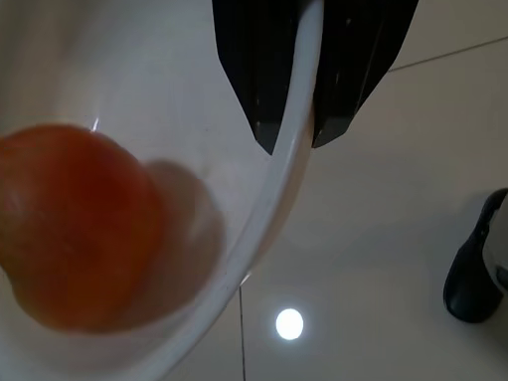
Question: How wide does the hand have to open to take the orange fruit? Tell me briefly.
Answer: 5.0 cm or so.

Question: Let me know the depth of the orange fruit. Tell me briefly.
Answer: Roughly 11.0 cm.

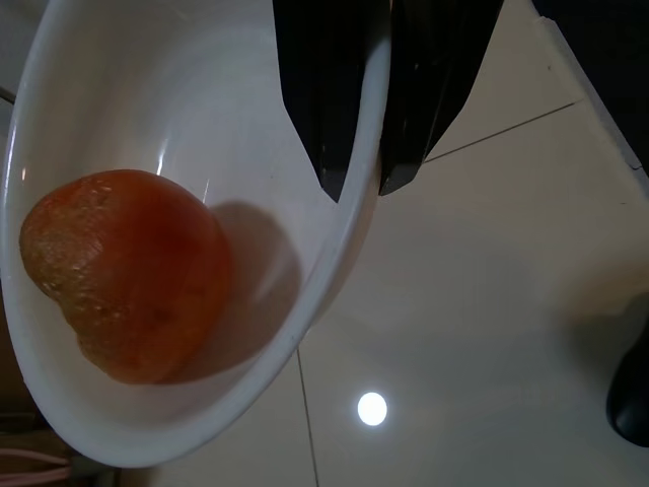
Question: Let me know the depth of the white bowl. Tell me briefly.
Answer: Roughly 11.9 cm.

